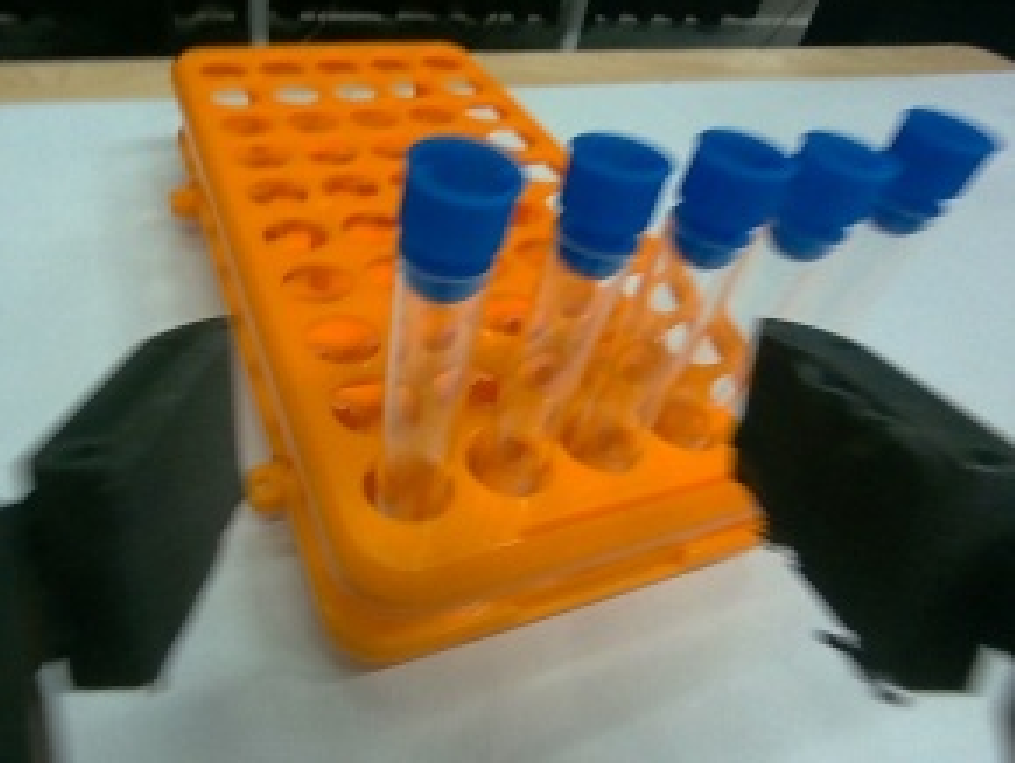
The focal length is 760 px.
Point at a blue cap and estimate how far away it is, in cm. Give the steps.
Position in the image: (617, 173)
Edges: (591, 273), (625, 137)
Apparent size = sqrt((625 - 591)**2 + (273 - 137)**2) = 140 px
Actual size ~ 2.0 cm
Distance = focal length * actual size / apparent size = 760 * 2.0 / 140 = 10.9 cm
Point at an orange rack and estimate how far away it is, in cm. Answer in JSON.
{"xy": [302, 113], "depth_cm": 27.0}
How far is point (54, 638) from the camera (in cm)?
7.0
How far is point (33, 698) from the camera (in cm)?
5.0
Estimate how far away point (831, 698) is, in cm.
18.1
